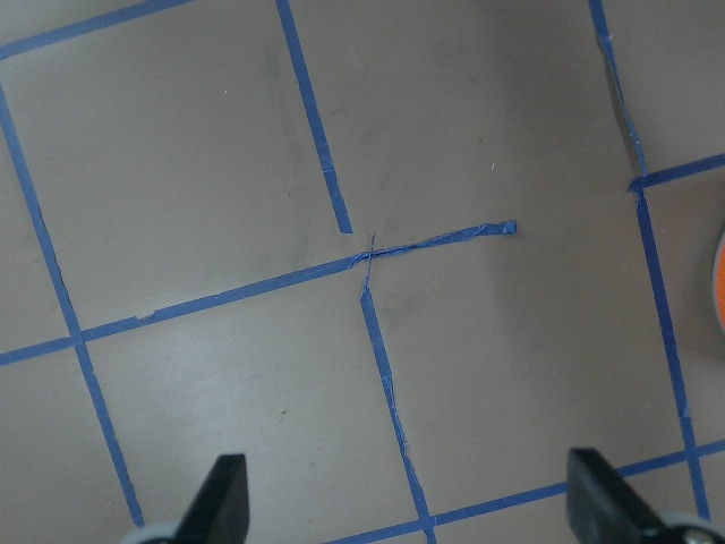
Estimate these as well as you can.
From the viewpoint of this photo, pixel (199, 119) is 422 millimetres away.
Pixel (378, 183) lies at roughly 426 millimetres from the camera.
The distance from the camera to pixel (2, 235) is 434 millimetres.
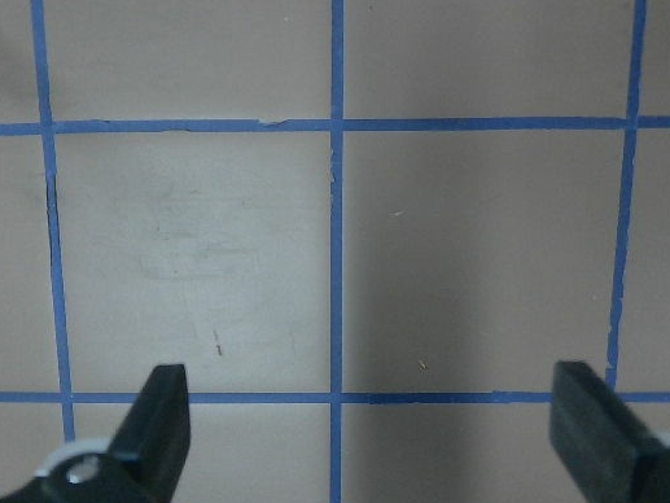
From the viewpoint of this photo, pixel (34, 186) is 499 millimetres away.
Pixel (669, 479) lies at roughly 98 millimetres from the camera.
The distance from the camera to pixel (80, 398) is 538 millimetres.
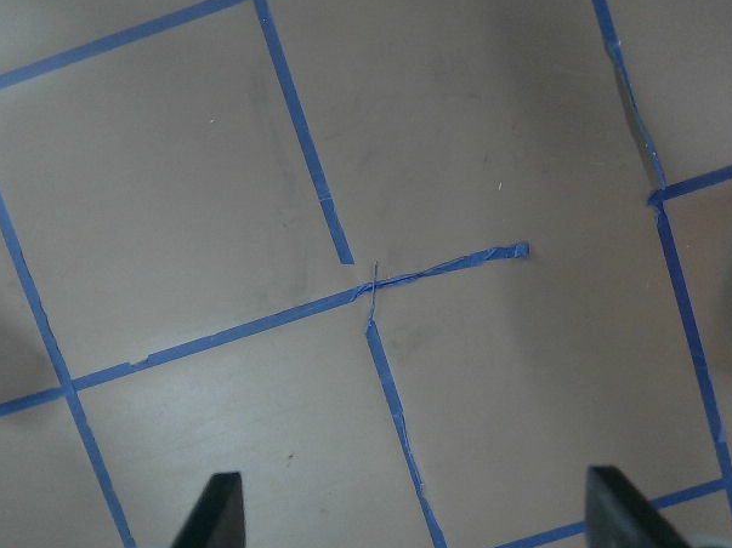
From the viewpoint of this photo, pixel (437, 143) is 423 millimetres away.
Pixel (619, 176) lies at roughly 422 millimetres from the camera.
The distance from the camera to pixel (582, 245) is 428 millimetres.
